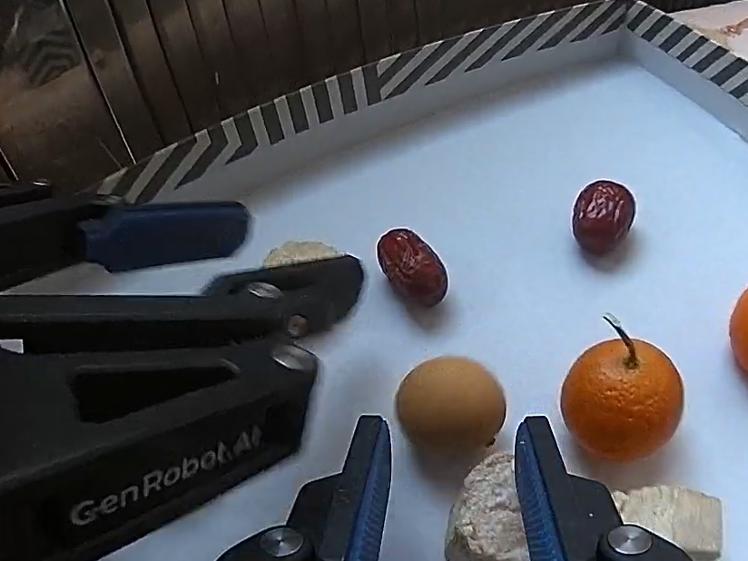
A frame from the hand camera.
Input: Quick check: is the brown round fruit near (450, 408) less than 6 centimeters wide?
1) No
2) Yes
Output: 2)
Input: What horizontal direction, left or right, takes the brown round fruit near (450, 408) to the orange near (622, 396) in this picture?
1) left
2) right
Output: 2)
